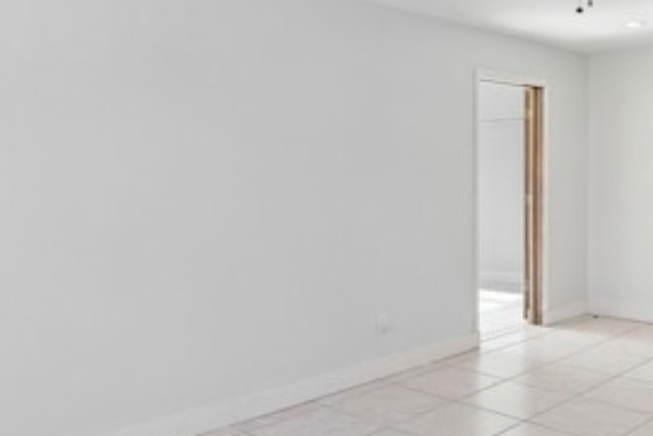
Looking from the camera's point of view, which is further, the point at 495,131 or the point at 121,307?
the point at 495,131

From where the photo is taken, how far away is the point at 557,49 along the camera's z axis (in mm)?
5937

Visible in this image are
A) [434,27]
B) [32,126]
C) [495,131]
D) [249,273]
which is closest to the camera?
[32,126]

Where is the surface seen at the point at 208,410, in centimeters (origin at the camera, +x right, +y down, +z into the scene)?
(-57, 101, 413)

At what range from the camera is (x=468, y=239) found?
17.5ft

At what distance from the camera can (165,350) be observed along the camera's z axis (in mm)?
3980

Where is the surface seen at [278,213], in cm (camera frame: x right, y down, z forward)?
(-24, -3, 435)

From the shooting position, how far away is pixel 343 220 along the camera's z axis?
4.64 metres

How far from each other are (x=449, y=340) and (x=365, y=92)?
75.5 inches

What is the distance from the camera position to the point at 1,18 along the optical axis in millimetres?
3453

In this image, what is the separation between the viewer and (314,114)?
4.47 meters

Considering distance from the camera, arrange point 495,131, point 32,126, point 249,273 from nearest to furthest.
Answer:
1. point 32,126
2. point 249,273
3. point 495,131

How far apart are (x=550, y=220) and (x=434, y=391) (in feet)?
7.41

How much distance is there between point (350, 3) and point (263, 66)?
0.78 metres

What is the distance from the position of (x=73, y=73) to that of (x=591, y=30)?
3.57m

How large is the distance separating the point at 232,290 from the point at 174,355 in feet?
1.43

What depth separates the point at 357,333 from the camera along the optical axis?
15.6 feet

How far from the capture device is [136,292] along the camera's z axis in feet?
12.7

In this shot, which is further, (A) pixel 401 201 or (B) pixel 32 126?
(A) pixel 401 201

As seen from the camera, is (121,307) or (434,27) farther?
(434,27)

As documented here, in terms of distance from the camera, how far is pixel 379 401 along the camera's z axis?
14.4 ft

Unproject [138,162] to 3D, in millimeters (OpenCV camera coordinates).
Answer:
(-877, -283, 3847)

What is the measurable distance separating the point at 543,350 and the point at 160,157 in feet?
10.2
